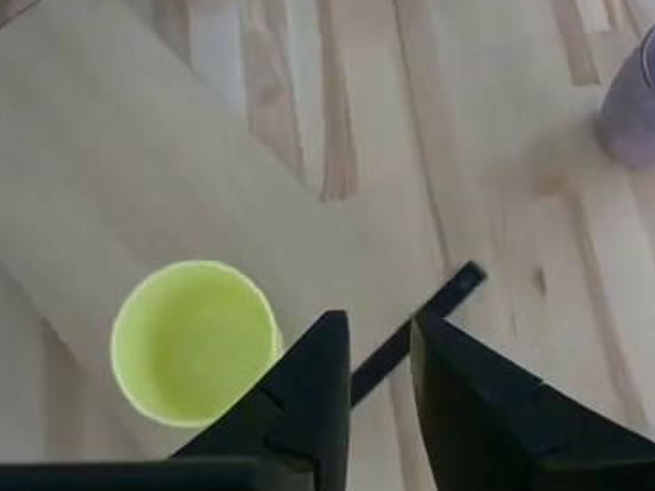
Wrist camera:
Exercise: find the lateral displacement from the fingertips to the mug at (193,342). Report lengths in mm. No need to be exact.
Left 106 mm.
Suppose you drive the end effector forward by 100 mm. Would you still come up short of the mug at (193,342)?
Yes.
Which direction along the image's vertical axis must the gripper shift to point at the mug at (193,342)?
Down.
